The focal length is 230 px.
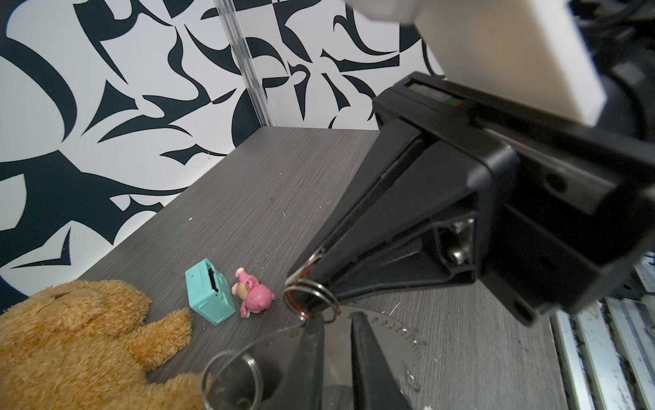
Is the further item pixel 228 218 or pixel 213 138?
pixel 213 138

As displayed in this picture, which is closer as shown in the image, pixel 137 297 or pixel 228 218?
pixel 137 297

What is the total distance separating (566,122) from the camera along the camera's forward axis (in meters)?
0.063

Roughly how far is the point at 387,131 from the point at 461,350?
257 millimetres

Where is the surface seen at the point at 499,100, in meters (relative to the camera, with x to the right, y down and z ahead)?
(0.055, -0.030, 0.077)

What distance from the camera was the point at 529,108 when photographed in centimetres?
7.0

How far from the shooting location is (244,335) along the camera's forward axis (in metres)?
0.291

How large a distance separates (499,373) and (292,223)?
33.1 centimetres

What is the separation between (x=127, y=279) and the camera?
0.393 meters

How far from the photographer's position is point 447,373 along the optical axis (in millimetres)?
231

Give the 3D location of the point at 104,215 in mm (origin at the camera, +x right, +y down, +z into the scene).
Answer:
(-480, 38, 473)

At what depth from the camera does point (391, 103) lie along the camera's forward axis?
0.336ft

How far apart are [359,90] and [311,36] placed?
0.596 feet

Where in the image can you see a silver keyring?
[287,301]

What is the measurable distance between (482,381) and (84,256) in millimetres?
685

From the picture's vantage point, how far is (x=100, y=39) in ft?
1.447

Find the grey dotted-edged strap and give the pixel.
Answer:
(393, 331)

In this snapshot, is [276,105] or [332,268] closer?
[332,268]

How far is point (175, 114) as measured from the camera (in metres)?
0.574
